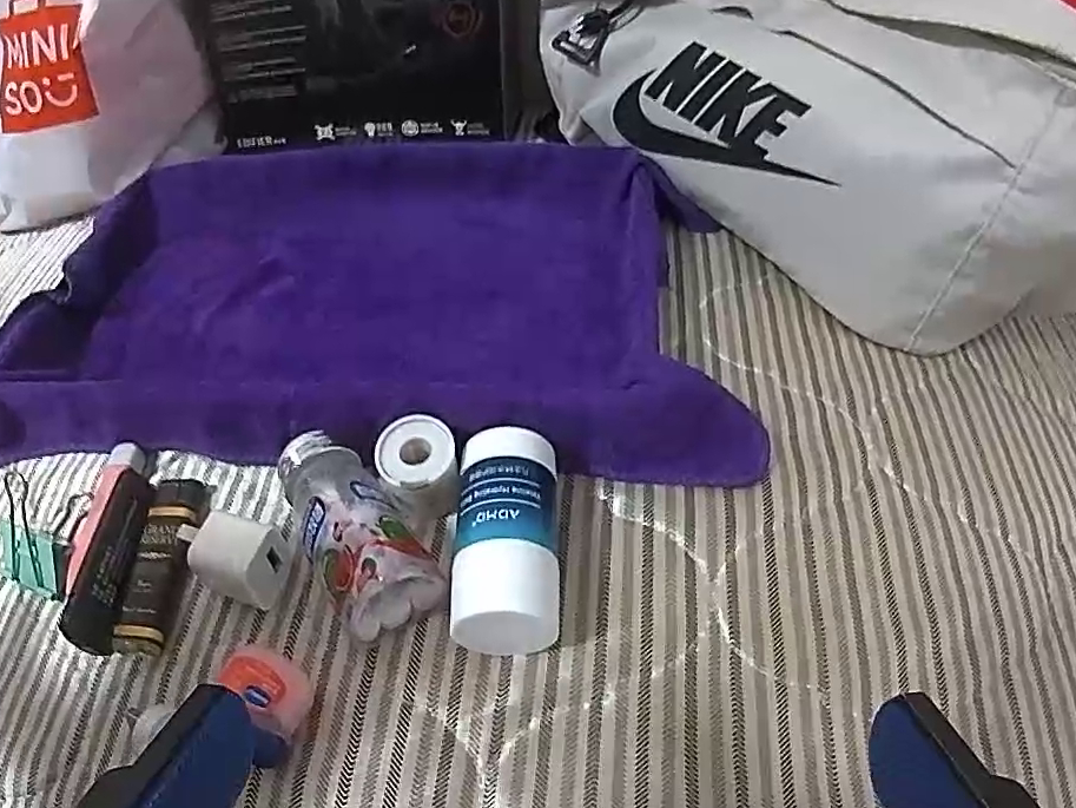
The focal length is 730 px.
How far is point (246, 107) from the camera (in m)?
0.430
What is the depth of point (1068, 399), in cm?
32.6
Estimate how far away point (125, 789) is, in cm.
7.4
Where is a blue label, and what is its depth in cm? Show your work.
Position in the image: (505, 499)
Edges: (458, 501), (555, 504)
Size in the image = √((555 - 458)² + (504 - 501)²) = 97 px
True size ≈ 3.3 cm
Distance = focal length · true size / size in the image = 730 · 3.3 / 97 = 24.8 cm
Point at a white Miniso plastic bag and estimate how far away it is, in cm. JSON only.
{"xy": [79, 73], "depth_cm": 33.1}
